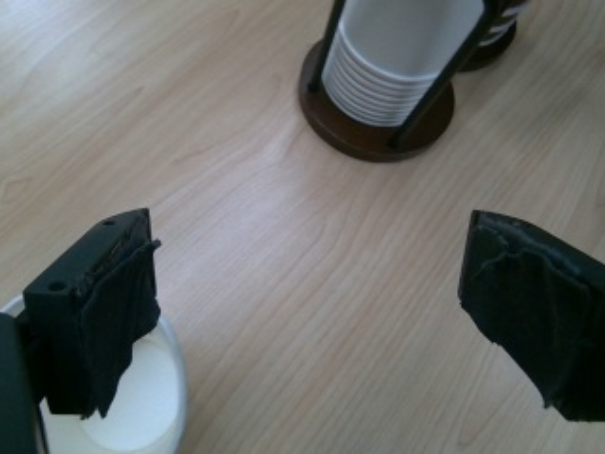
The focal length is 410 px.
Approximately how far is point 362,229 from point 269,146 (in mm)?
79

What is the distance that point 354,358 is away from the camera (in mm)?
226

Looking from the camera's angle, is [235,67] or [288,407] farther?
[235,67]

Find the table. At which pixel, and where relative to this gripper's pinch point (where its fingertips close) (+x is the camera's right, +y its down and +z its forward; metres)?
(244, 235), offset (-0.034, -0.001, 0.127)

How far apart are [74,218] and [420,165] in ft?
0.72

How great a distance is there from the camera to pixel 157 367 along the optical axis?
0.20 meters

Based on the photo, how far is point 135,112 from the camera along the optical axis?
0.26m

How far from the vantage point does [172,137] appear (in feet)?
0.84

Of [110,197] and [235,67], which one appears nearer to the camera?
[110,197]

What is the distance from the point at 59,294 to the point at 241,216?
0.18 m

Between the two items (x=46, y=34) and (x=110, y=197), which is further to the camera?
(x=46, y=34)

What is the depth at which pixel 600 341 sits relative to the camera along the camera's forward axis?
67 millimetres

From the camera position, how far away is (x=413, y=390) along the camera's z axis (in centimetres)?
22.5

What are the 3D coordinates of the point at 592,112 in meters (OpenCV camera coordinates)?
(0.213, -0.085, 0.322)

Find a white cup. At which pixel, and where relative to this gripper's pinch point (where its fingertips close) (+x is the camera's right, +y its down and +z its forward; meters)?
(135,401), offset (-0.082, 0.079, 0.079)

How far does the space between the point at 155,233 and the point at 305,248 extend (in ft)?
0.29

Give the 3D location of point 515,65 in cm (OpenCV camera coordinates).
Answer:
(16.2, -12.4, 32.7)

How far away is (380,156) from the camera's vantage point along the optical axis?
0.27 m

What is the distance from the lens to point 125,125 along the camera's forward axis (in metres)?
0.25
